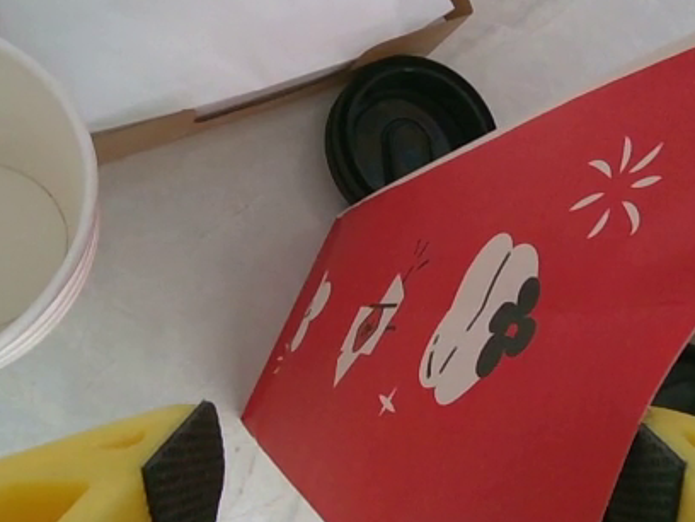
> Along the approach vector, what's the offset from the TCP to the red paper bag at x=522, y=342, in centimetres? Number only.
2.6
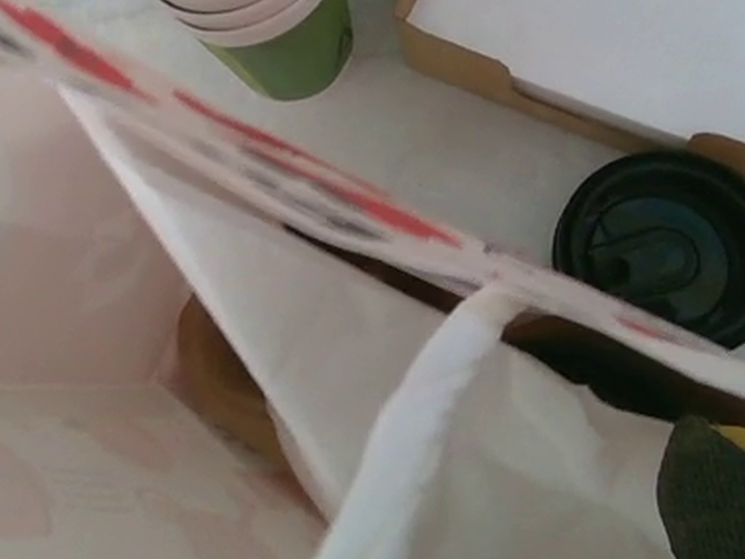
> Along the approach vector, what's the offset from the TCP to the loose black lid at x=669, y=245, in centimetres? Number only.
22.3
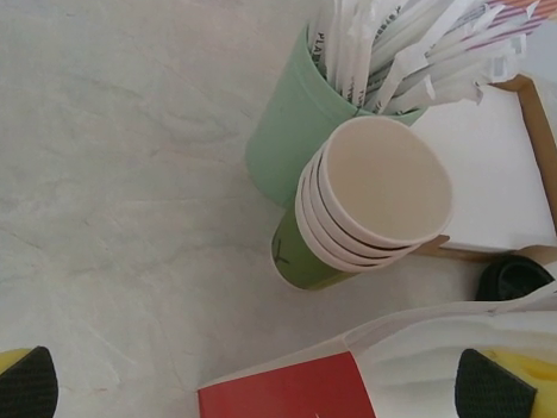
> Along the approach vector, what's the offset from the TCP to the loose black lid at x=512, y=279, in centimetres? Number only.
29.4
